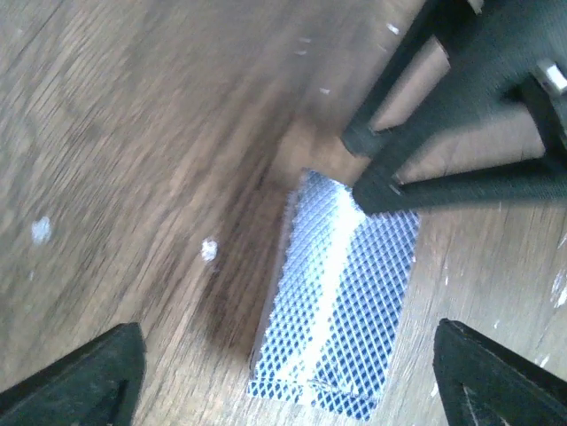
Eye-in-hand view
[request] Which one is more distant from the lens: the surface at (171, 51) or the surface at (510, 173)?
Options: the surface at (171, 51) | the surface at (510, 173)
[reply] the surface at (171, 51)
[request] If you stretched a string from the surface at (303, 316) straight to the surface at (510, 173), how long would it be?
Options: 88 mm | 40 mm | 19 mm | 191 mm
[reply] 88 mm
[request] For this image, determine the depth of the surface at (303, 316).
Options: 227 mm | 137 mm | 376 mm | 83 mm
[reply] 137 mm
[request] how far away is the surface at (19, 324) from the camera in this shot
Options: 77 mm | 130 mm
[reply] 130 mm
[request] what depth is the surface at (43, 276) at
Options: 266 mm | 135 mm
[reply] 135 mm
